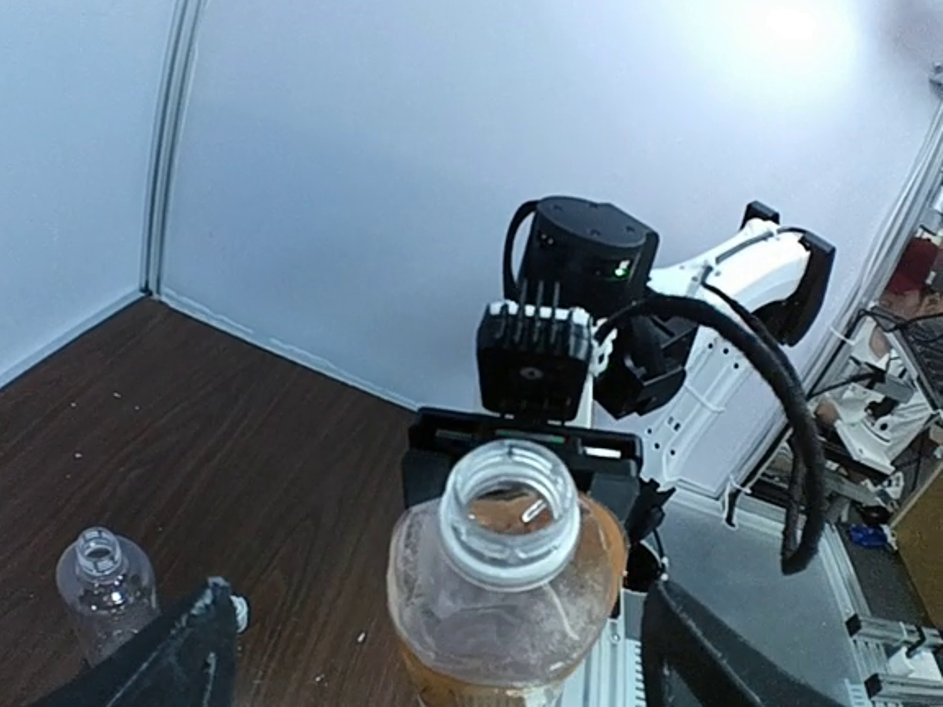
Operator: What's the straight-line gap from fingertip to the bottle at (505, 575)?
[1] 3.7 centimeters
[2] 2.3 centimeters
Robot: 2
